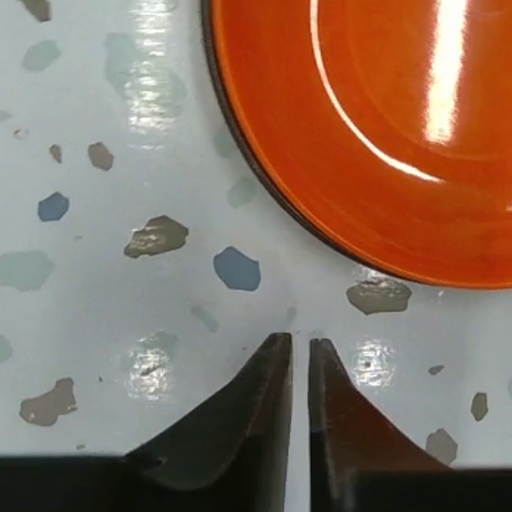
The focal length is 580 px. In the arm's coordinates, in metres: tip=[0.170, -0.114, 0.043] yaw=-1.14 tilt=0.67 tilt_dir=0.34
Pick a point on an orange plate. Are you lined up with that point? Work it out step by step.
Orange plate: at (486, 89)
Spot straight below the gripper: (297, 313)
Gap right in the image ≈ 0.055 m
Gap up in the image ≈ 0.069 m
Image right, in the arm's axes = (cos(yaw), sin(yaw)) = (cos(-1.14), sin(-1.14)) = (0.418, -0.909)
Image up, in the arm's axes = (-sin(yaw), cos(yaw)) = (0.909, 0.418)
Move = gap right × image right + gap up × image up = 0.055 × (0.418, -0.909) + 0.069 × (0.909, 0.418) = (0.086, -0.021) m
Target = tip + move = (0.170, -0.114) + (0.086, -0.021) = (0.256, -0.135) m
Distance to move = √(0.086² + (-0.021)²) = 0.089 m
Lined up (within 0.02 m)? 0.089 ≥ 0.02, so no
